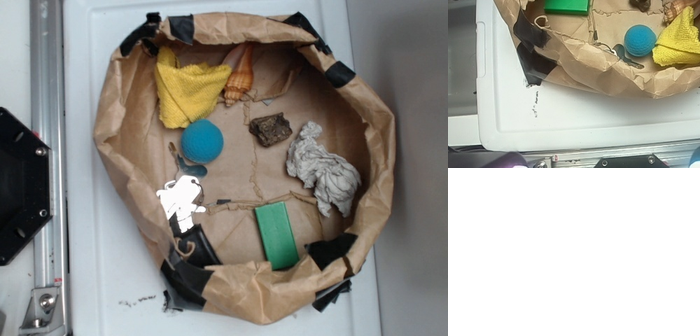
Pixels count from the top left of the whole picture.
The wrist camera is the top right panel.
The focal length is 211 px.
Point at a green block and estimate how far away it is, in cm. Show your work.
Location: (567, 2)
Edge pixels: (545, 1), (590, 3)
Apparent size = √((590 − 545)² + (3 − 1)²) = 45 px
True size ≈ 6.5 cm
Depth = focal length × true size / apparent size = 211 × 6.5 / 45 = 30.5 cm
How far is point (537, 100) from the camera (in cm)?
30.0
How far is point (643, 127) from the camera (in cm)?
29.1
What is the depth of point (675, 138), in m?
0.288
